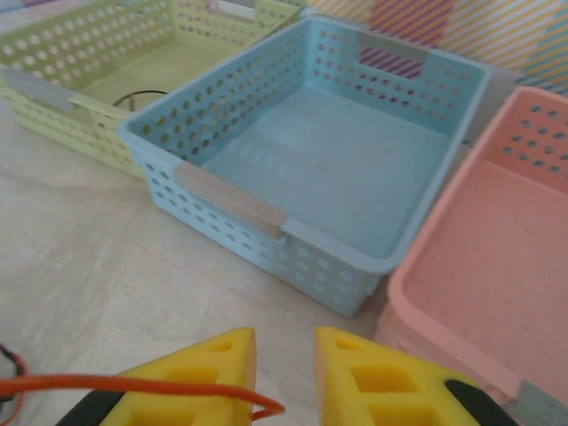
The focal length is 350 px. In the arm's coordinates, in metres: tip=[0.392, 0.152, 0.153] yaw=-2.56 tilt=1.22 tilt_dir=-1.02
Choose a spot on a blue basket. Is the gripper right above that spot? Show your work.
Blue basket: at (304, 155)
Where the gripper would land: below the picture
Error right in the picture: about 0.034 m
Error up in the picture: about 0.254 m
Picture right, in the arm's axes = (cos(yaw), sin(yaw)) = (cos(-2.56), sin(-2.56)) = (-0.836, -0.549)
Picture up, in the arm's axes = (-sin(yaw), cos(yaw)) = (0.549, -0.836)
Move = error right * picture right + error up * picture up = 0.034 * (-0.836, -0.549) + 0.254 * (0.549, -0.836) = (0.111, -0.231) m
Target = tip + move = (0.392, 0.152) + (0.111, -0.231) = (0.503, -0.079) m
Distance to move = sqrt(0.111^2 + (-0.231)^2) = 0.256 m
Lined up (within 0.02 m)? 0.256 >= 0.02, so no
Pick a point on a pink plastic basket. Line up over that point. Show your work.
Pink plastic basket: at (477, 306)
Where the gripper would land: below the picture
Error right in the picture: about 0.154 m
Error up in the picture: about 0.089 m
Picture right, in the arm's axes = (cos(yaw), sin(yaw)) = (cos(-2.56), sin(-2.56)) = (-0.836, -0.549)
Picture up, in the arm's axes = (-sin(yaw), cos(yaw)) = (0.549, -0.836)
Move = error right * picture right + error up * picture up = 0.154 * (-0.836, -0.549) + 0.089 * (0.549, -0.836) = (-0.080, -0.159) m
Target = tip + move = (0.392, 0.152) + (-0.080, -0.159) = (0.312, -0.007) m
Distance to move = sqrt((-0.080)^2 + (-0.159)^2) = 0.178 m
Lined up before moving (within 0.02 m)? 0.178 >= 0.02, so no
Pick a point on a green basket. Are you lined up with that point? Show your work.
Green basket: at (69, 64)
Where the gripper would land: below the picture
Error right in the picture: about -0.237 m
Error up in the picture: about 0.363 m
Picture right, in the arm's axes = (cos(yaw), sin(yaw)) = (cos(-2.56), sin(-2.56)) = (-0.836, -0.549)
Picture up, in the arm's axes = (-sin(yaw), cos(yaw)) = (0.549, -0.836)
Move = error right * picture right + error up * picture up = -0.237 * (-0.836, -0.549) + 0.363 * (0.549, -0.836) = (0.397, -0.173) m
Target = tip + move = (0.392, 0.152) + (0.397, -0.173) = (0.789, -0.021) m
Distance to move = sqrt(0.397^2 + (-0.173)^2) = 0.433 m
Lined up (within 0.02 m)? 0.433 >= 0.02, so no
